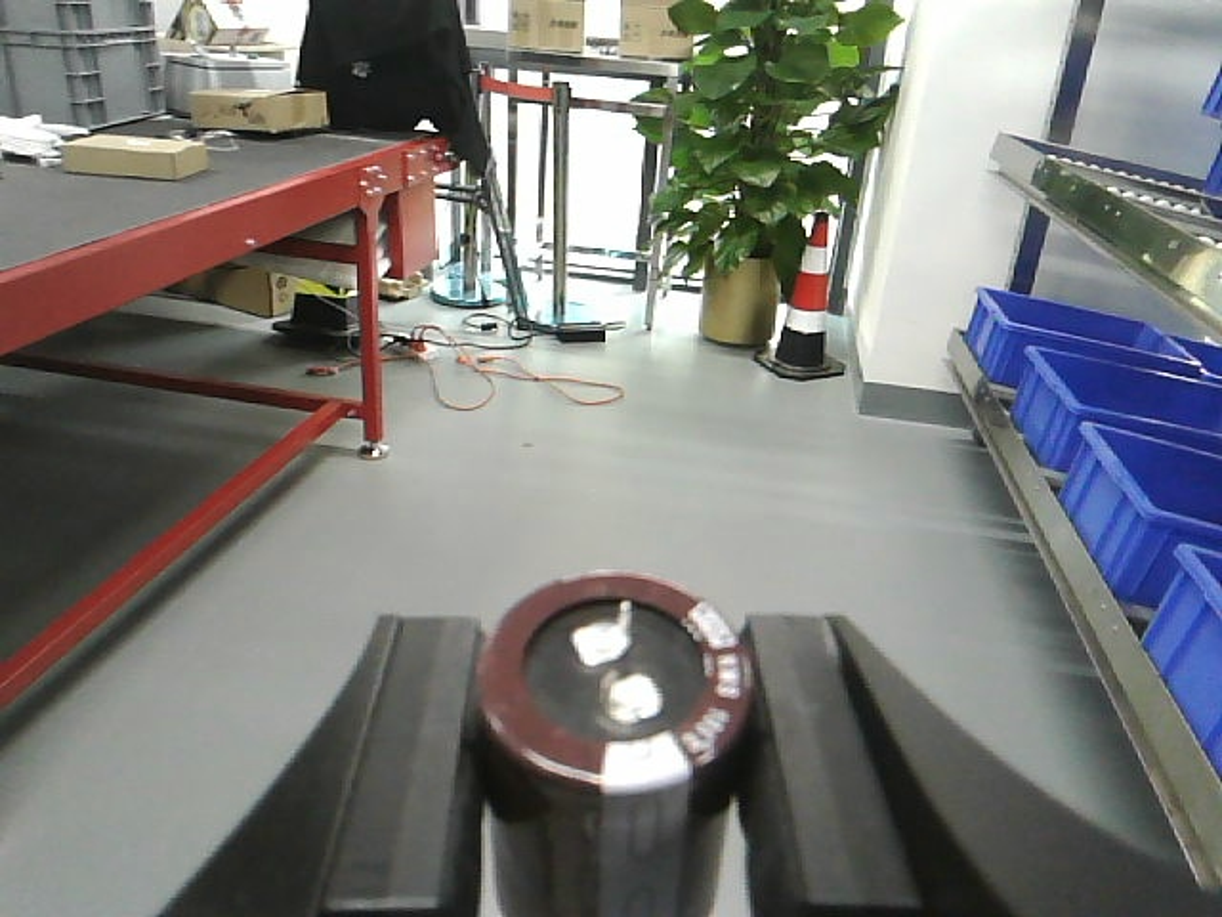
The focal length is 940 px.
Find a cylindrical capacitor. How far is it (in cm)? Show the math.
Location: (613, 673)
Edges: (485, 745), (736, 745)
Span in the image = 736 − 485 = 251 px
True span ≈ 2.5 cm
Depth = focal length × true span / span in the image = 940 × 2.5 / 251 = 9.4 cm
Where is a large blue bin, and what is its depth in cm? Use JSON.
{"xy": [1138, 495], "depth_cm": 143.9}
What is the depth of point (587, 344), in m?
3.248
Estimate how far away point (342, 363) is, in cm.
293.2
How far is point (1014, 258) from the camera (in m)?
2.479
